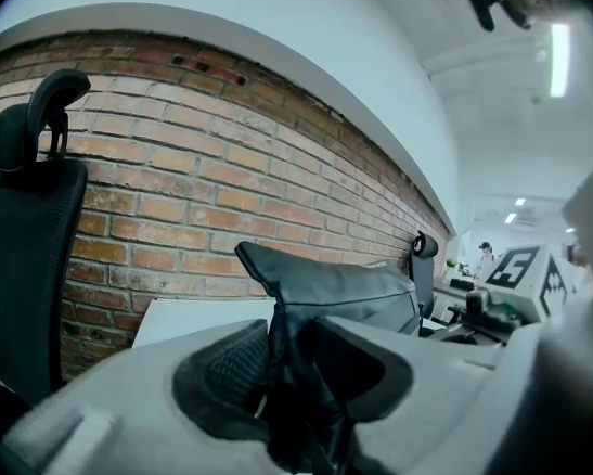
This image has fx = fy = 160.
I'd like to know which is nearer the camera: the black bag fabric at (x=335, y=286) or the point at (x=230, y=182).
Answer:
Going with the black bag fabric at (x=335, y=286).
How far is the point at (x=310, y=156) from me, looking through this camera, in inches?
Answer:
It's about 20 inches away.
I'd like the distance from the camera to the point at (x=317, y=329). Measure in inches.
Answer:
I'd estimate 4 inches.
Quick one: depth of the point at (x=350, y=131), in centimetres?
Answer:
The point at (x=350, y=131) sits about 59 centimetres away.
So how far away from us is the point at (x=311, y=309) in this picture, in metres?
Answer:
0.10 metres.
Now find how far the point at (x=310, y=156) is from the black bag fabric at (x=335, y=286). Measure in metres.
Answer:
Approximately 0.48 metres.
